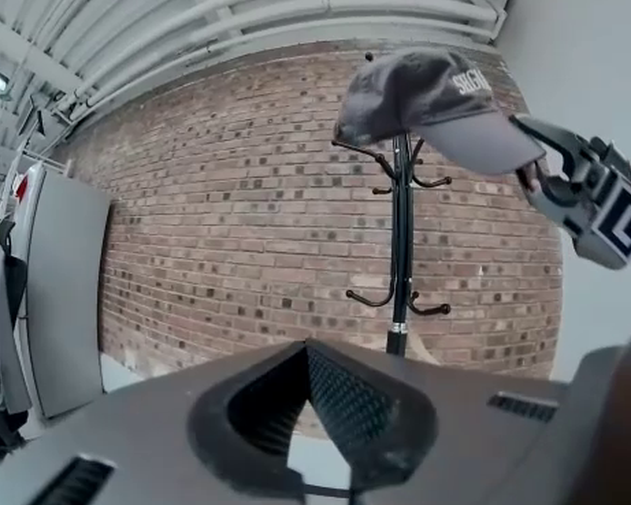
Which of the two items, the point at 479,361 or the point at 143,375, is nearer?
the point at 479,361

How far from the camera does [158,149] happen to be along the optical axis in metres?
1.106

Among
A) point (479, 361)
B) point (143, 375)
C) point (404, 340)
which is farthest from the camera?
point (143, 375)

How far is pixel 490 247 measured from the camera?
78.5cm

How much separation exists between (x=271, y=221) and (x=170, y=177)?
76.4 centimetres

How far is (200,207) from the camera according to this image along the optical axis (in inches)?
39.28

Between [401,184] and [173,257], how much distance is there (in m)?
1.139

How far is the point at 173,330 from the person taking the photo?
95.1 centimetres

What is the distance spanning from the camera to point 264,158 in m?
0.975

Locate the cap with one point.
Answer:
(422,108)

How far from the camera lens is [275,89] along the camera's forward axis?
101.9 cm

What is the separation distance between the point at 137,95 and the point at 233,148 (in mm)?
1578

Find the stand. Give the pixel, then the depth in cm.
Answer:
(400, 259), 54.0 cm

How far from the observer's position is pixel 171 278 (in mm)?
981

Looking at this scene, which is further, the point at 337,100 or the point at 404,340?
the point at 337,100

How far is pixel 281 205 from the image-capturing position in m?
0.935

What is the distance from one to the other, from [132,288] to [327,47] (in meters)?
2.026

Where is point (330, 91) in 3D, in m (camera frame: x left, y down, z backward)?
(-0.093, -0.905, -0.968)

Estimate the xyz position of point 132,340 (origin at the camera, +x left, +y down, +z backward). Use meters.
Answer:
(1.137, 0.575, -0.990)
